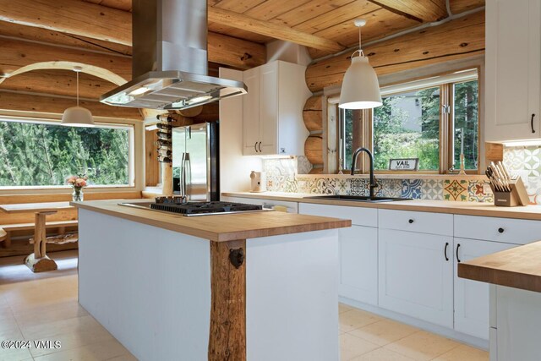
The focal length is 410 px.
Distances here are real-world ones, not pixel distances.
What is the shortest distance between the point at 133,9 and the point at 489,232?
9.78 feet

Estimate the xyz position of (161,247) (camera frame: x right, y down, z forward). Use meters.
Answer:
(-0.61, 0.37, 2.30)

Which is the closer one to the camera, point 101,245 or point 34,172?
point 101,245

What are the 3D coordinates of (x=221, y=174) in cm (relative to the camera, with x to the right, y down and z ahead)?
(-58, -7, 493)

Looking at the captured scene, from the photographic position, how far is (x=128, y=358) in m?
2.55

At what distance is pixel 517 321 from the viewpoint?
113 centimetres

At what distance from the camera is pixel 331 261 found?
7.18 ft

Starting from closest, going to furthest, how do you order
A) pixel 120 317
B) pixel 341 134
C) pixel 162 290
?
1. pixel 162 290
2. pixel 120 317
3. pixel 341 134

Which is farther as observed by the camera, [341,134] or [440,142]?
[341,134]

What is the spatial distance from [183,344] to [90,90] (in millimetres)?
5033

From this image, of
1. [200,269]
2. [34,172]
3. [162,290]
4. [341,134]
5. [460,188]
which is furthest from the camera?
[34,172]

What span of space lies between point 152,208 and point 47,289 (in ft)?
6.76

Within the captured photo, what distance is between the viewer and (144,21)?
298 cm

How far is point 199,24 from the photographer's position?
298 centimetres

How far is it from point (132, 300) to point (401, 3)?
288 centimetres

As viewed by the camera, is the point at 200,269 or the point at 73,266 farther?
the point at 73,266

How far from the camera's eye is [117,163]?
693 cm

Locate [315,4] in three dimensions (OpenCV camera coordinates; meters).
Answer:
(0.39, -1.53, 3.57)

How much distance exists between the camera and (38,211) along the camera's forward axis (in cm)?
465

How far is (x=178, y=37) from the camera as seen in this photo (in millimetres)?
2854

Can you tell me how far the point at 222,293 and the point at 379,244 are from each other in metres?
1.77

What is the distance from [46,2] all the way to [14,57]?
3.65 feet

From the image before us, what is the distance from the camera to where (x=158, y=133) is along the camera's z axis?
5918mm
